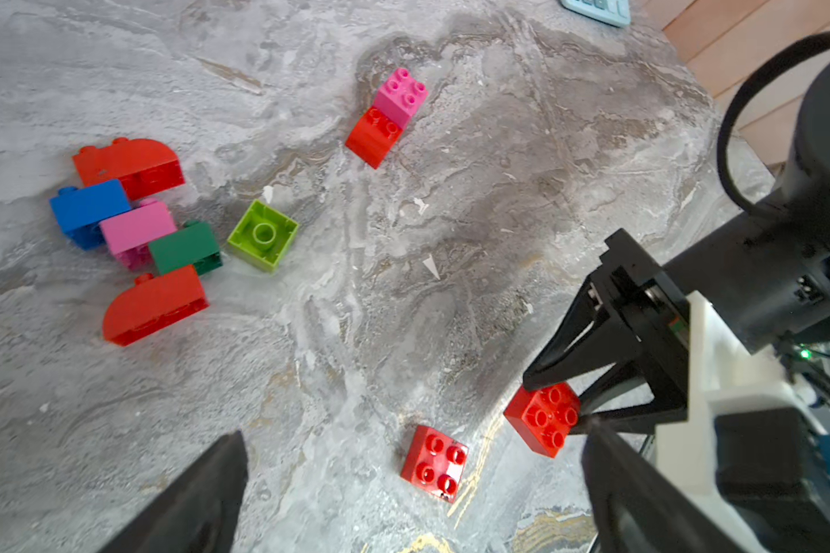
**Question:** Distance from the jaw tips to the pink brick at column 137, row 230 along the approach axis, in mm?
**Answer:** I'd say 124 millimetres.

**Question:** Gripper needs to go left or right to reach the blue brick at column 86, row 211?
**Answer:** Left for the blue brick at column 86, row 211.

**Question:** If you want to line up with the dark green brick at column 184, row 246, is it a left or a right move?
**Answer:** For the dark green brick at column 184, row 246, it's left.

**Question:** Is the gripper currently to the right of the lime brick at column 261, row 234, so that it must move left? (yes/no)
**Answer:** yes

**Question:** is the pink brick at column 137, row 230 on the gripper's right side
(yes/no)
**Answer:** no

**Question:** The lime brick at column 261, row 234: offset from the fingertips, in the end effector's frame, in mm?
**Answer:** Go 100 millimetres left, 29 millimetres down and 159 millimetres forward.

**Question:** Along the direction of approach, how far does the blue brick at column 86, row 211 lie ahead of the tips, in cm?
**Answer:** Approximately 12.3 centimetres.

